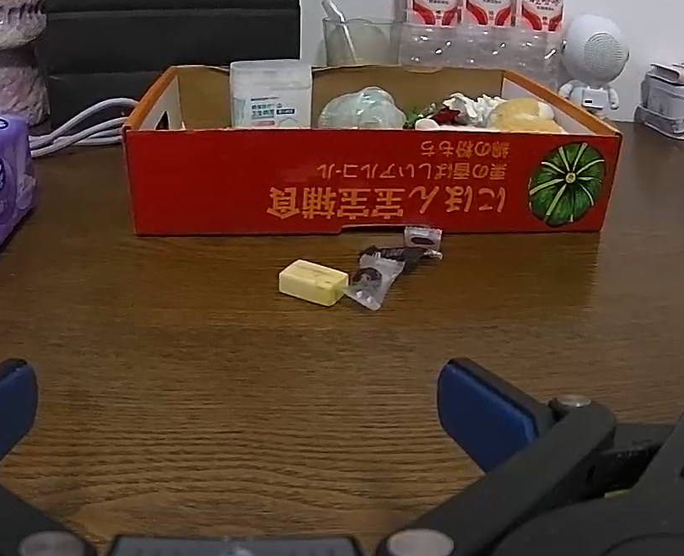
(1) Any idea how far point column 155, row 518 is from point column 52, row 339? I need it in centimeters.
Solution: Roughly 12.4 cm in a straight line.
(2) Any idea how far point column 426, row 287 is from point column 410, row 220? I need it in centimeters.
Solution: Roughly 6.5 cm in a straight line.
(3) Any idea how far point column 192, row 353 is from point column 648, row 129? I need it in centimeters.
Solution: Roughly 64.7 cm in a straight line.
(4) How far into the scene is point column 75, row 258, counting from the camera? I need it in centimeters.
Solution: Depth: 35.2 cm.
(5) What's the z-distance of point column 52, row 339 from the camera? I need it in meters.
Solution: It's about 0.279 m away.
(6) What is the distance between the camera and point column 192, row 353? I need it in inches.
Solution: The camera is 11.0 in from point column 192, row 353.
